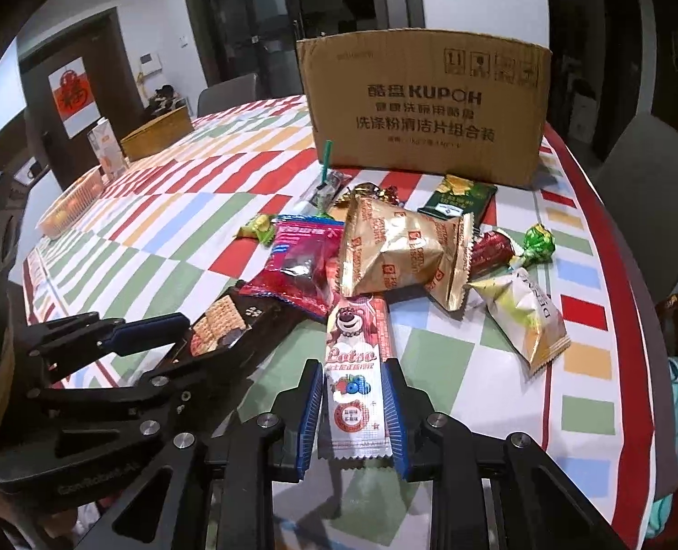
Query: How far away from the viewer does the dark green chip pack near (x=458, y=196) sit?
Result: Approximately 22 cm.
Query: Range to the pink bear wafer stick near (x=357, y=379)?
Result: Approximately 12 cm.
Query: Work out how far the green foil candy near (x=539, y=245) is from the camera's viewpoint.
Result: Approximately 16 cm.
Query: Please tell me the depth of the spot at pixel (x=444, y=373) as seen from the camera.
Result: Approximately 13 cm.
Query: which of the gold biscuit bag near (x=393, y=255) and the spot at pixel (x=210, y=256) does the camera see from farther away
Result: The spot at pixel (x=210, y=256).
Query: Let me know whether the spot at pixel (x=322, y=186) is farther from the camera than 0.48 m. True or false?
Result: False.
